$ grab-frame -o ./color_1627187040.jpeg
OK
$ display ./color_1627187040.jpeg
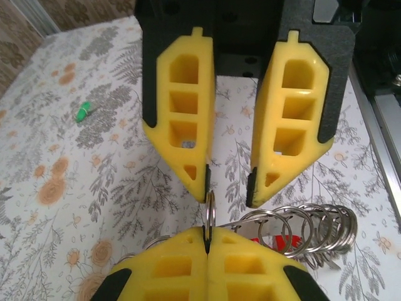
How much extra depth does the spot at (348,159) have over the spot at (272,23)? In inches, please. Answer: Roughly 6.8 in
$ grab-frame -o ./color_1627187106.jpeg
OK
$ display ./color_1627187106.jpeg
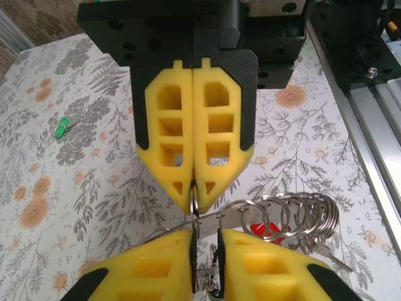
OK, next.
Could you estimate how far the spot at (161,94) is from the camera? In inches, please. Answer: Roughly 4.1 in
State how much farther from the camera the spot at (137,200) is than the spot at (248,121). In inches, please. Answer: Roughly 8.4 in
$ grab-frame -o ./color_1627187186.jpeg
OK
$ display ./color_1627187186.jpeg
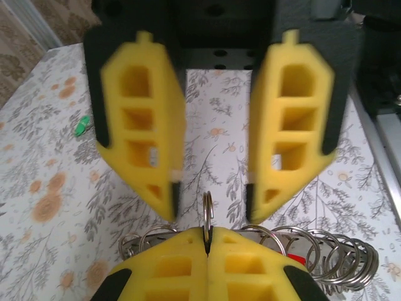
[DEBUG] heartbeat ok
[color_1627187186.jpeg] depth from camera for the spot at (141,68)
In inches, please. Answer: Roughly 3.1 in
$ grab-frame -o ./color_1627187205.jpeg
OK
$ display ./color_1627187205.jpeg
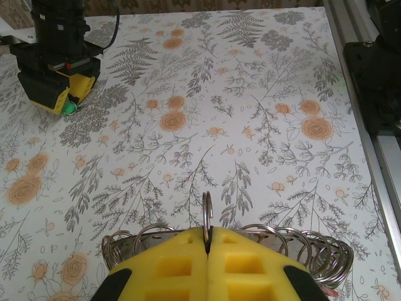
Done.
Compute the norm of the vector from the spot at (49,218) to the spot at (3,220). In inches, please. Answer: Roughly 2.4 in
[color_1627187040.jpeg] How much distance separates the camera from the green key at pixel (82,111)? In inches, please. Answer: Roughly 17.3 in
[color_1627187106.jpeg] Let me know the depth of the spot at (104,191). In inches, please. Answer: Roughly 13.2 in
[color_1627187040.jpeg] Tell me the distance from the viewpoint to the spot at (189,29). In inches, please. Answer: Roughly 3.5 in
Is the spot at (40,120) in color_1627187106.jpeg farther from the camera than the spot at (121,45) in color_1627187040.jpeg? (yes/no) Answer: No
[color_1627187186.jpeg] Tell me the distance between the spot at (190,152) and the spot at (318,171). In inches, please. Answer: Roughly 10.7 in
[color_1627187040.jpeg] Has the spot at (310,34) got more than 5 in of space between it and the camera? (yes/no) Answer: No
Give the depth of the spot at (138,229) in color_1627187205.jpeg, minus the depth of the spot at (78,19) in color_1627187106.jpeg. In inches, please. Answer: 6.7 in
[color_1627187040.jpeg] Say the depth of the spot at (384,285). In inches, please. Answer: Roughly 8.1 in
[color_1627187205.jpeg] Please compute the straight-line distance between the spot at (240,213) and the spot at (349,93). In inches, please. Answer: Roughly 9.8 in
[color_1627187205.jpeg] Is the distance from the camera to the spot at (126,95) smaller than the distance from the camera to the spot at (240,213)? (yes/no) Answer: No
